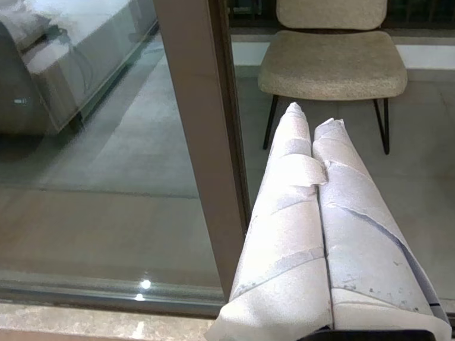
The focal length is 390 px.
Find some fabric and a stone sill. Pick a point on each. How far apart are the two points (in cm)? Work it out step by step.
Fabric: pixel (325, 67), depth ≈ 175.2 cm
Stone sill: pixel (415, 37), depth ≈ 222.9 cm
Gap across the image ≈ 64.9 cm
Depth gap = 222.9 − 175.2 = 47.7 cm
Straight-line distance = √(gap across the image² + depth gap²) = √(64.9² + 47.7²) = 80.5 cm
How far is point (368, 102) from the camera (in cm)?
223.5
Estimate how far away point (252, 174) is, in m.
1.735
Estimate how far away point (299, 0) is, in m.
1.963
